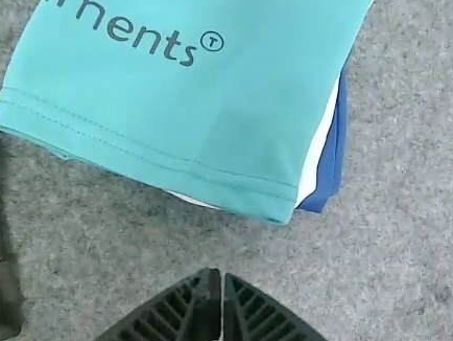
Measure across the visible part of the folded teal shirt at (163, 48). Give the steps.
Actual size ≈ 16.9 cm
Opposite edges: (32, 17), (346, 92)
Size in pixels = √((346 - 32)² + (92 - 17)²) = 323 px
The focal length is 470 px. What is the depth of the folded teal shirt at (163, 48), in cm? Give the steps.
Depth = focal length · actual size / size in pixels = 470 · 16.9 / 323 = 24.6 cm
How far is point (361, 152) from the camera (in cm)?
31.0
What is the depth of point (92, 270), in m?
0.254
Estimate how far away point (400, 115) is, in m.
0.322
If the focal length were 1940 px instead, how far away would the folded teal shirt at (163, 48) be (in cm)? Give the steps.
Depth = focal length · actual size / size in pixels = 1940 · 16.9 / 323 = 101.5 cm
